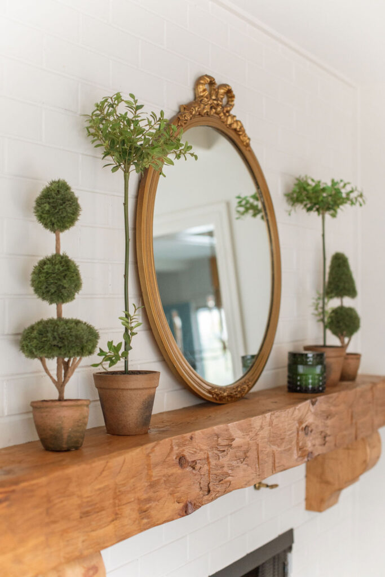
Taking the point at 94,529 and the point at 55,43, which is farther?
the point at 55,43

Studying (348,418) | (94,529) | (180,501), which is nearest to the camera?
(94,529)

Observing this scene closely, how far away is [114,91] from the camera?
1.38m

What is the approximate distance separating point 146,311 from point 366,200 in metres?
1.41

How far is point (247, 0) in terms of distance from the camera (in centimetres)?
173

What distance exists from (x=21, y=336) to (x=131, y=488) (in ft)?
1.19

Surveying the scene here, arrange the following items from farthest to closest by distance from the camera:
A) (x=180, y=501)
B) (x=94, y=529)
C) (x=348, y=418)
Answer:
(x=348, y=418), (x=180, y=501), (x=94, y=529)

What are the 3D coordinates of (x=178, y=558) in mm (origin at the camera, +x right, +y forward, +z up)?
(-39, 1533, -743)

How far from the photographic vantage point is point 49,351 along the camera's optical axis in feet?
3.43

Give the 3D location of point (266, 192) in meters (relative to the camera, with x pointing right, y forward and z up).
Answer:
(0.25, 1.86, 0.32)

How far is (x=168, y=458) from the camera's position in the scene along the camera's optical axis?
1.13 metres

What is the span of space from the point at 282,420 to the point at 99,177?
79cm

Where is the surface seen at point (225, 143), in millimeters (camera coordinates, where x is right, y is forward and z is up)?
(101, 1696, 442)

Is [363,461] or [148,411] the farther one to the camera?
[363,461]

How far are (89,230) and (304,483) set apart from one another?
4.37 ft

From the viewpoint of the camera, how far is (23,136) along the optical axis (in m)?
1.17

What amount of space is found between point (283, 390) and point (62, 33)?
122cm

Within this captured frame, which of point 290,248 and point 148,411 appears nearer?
point 148,411

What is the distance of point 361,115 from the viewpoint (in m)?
2.46

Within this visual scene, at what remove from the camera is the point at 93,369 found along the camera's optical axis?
1305 mm

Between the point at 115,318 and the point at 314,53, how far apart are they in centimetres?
140

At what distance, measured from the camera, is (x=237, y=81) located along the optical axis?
178 centimetres

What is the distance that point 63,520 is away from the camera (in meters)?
0.92
